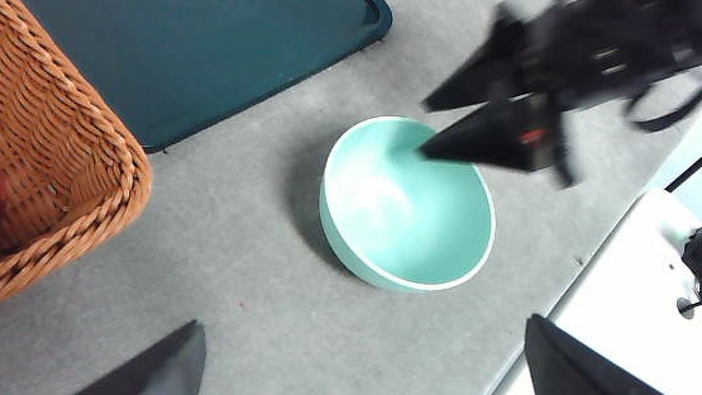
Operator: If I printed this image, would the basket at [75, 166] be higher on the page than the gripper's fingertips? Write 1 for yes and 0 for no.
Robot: 1.
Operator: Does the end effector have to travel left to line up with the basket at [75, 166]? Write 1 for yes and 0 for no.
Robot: 1
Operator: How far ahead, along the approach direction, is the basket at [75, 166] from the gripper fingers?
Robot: 19.0 centimetres.
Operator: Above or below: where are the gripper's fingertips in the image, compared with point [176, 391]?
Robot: Above.
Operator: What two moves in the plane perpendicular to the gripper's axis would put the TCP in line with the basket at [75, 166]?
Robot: 15.8 centimetres to the left, then 2.3 centimetres down.
